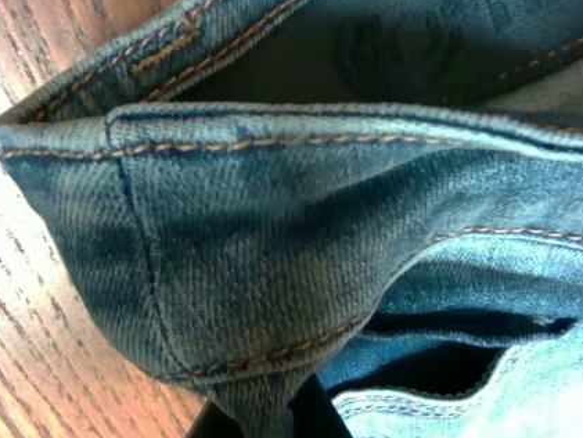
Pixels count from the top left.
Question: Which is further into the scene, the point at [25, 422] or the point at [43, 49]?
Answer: the point at [25, 422]

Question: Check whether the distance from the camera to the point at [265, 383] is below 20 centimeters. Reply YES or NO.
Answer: YES

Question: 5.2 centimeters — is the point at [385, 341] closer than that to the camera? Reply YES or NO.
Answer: NO

